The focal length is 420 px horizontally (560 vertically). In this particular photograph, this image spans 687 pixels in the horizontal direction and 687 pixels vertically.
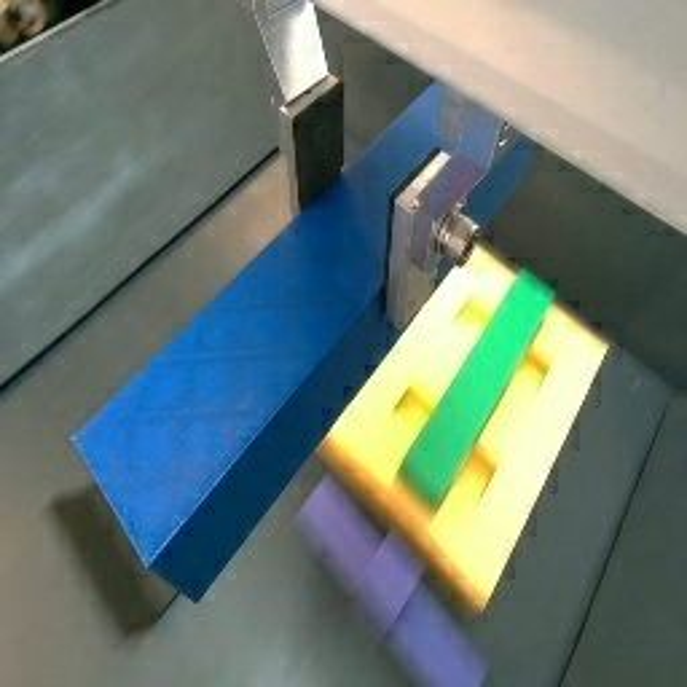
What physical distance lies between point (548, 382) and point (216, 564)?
1.171 feet

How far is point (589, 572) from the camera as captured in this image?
375 millimetres

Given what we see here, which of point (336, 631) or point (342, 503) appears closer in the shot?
point (342, 503)

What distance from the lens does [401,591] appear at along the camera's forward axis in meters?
0.28

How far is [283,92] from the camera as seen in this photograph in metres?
0.14

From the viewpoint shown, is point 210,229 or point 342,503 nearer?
point 342,503

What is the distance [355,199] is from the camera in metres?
0.16

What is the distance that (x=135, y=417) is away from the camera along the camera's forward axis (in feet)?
0.40

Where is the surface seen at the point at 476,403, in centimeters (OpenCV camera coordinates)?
(11.9, 3.9, 35.4)

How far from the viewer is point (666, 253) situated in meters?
0.39

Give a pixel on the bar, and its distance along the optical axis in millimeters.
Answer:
(256, 390), 127 millimeters

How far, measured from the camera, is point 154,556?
10.5 cm

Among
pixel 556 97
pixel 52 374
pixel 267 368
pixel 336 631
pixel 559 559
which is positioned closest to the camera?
pixel 556 97

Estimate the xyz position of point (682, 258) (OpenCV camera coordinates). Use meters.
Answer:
(0.318, -0.058, 0.380)

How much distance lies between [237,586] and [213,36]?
1.679 feet

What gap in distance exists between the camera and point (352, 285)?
14.3 cm

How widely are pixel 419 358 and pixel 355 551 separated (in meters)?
0.16

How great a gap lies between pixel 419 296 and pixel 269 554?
305 mm
